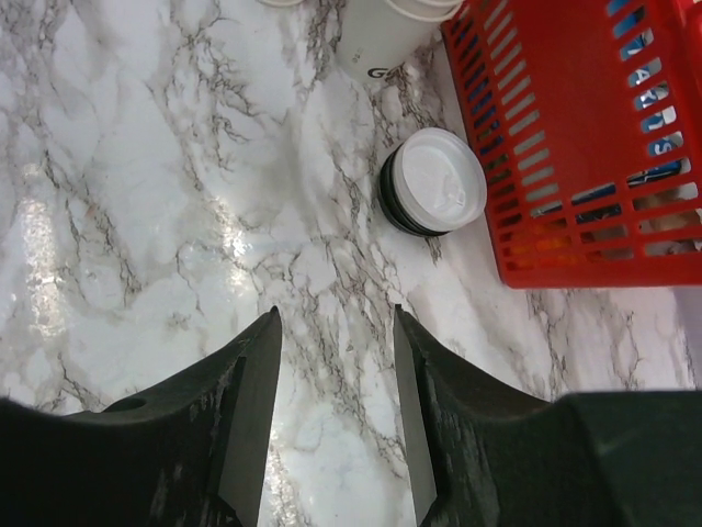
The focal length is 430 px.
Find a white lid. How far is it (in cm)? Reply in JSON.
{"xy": [437, 172], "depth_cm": 38.8}
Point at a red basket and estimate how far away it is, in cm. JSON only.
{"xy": [593, 209], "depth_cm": 30.9}
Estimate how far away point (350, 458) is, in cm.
35.8
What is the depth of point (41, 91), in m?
0.326
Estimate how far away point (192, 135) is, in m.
0.360
